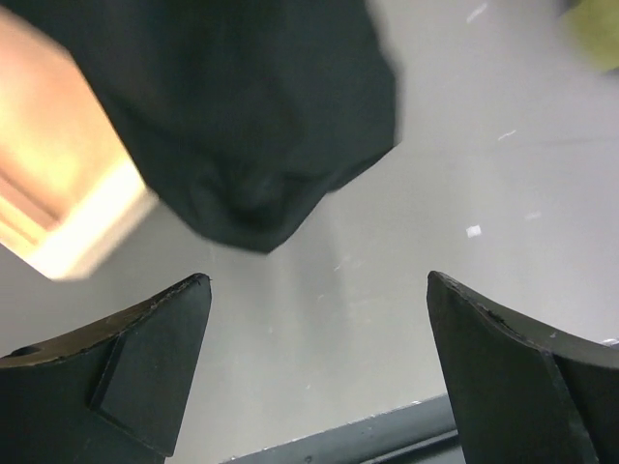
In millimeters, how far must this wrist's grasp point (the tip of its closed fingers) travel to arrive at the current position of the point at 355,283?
125

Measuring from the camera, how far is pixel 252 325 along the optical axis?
24.9 centimetres

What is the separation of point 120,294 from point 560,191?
0.355 m

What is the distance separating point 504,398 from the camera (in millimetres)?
86

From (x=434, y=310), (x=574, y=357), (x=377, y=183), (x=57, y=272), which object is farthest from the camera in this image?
(x=377, y=183)

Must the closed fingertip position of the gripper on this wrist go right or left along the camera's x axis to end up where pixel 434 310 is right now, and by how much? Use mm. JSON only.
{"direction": "right", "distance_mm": 43}

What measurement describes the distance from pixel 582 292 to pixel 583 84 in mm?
189

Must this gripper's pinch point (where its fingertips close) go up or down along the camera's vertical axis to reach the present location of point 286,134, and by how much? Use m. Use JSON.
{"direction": "up", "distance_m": 0.069}

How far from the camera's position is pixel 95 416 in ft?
0.243

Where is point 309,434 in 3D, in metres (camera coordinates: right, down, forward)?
(-0.003, 0.137, 0.255)

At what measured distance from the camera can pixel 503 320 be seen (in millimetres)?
94

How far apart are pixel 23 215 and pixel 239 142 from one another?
105 millimetres

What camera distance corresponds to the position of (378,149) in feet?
0.776

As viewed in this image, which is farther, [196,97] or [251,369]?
[251,369]

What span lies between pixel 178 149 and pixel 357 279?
15.1cm

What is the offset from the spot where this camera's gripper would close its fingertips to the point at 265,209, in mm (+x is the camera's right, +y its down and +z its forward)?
(-31, -33, 80)

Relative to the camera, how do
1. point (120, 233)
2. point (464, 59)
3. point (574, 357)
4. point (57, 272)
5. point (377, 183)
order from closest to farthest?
point (574, 357), point (57, 272), point (120, 233), point (377, 183), point (464, 59)

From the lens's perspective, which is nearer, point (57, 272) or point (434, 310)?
point (434, 310)

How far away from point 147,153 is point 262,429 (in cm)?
18.6

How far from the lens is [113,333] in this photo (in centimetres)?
8.6

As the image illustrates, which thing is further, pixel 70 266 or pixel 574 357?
pixel 70 266

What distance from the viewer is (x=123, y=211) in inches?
7.51

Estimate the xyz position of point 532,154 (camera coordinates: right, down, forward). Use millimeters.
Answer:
(187, -67, 321)

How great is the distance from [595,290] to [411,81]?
0.800 ft

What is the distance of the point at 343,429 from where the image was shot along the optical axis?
263 mm

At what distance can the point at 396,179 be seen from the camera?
11.17 inches

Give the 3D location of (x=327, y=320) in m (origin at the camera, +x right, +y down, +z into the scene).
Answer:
(0.009, 0.061, 0.262)
